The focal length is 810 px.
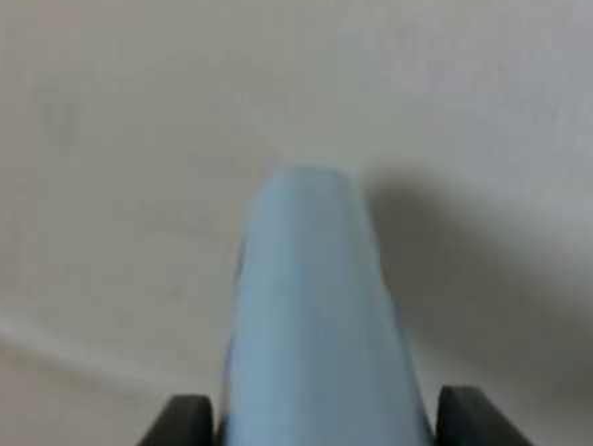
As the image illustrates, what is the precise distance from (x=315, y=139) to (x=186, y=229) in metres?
0.052

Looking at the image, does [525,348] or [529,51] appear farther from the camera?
[525,348]

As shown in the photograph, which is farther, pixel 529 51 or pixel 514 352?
pixel 514 352

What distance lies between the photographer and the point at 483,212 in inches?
10.70

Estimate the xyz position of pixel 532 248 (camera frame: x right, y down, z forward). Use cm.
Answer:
(8.0, 0.9, 27.7)

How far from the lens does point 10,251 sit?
27.3 cm

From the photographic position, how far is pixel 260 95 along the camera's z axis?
25.6cm

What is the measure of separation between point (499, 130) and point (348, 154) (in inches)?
1.92

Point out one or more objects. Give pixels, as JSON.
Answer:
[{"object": "bottle", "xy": [321, 390]}]

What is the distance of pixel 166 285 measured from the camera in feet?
0.914

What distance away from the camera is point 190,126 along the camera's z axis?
0.259 m

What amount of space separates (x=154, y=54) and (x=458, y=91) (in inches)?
3.74

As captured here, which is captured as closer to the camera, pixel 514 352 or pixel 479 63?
pixel 479 63

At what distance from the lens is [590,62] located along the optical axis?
256 mm

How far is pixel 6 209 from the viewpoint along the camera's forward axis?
267mm

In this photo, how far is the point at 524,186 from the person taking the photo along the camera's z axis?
0.883 ft

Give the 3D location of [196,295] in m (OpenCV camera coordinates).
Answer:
(-0.035, 0.025, 0.280)
